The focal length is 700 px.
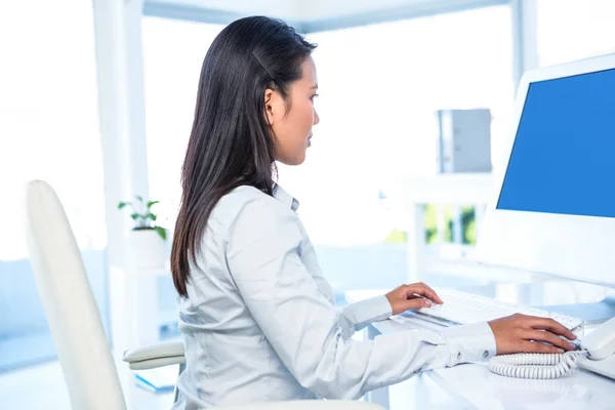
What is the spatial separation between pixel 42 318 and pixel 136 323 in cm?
69

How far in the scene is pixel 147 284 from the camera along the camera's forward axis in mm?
3488

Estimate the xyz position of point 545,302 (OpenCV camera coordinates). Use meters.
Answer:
(0.52, 0.22, 1.53)

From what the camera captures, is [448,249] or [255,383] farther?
[448,249]

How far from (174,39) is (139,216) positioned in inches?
56.7

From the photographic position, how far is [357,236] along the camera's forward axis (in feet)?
16.6

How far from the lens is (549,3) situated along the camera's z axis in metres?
3.96

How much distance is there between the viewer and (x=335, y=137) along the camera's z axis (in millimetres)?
4957

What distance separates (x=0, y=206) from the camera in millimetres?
3598

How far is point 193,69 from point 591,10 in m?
2.34

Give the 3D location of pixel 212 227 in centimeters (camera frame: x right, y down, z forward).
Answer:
(-15, 3, 107)

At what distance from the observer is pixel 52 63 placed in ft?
12.5

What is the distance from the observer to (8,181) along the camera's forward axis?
3.65m

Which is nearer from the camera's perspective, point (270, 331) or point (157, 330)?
point (270, 331)

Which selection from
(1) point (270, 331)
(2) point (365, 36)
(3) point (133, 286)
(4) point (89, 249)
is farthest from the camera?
(2) point (365, 36)

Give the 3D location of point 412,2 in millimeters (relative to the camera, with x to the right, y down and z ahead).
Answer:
(670, -1291, 4434)

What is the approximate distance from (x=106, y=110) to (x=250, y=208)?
3145 mm

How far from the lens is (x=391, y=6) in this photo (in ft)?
14.8

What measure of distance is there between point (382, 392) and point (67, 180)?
264cm

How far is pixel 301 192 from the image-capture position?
16.5ft

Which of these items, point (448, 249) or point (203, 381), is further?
point (448, 249)

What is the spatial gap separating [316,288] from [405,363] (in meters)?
0.17

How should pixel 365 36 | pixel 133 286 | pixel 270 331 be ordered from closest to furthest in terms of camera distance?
1. pixel 270 331
2. pixel 133 286
3. pixel 365 36
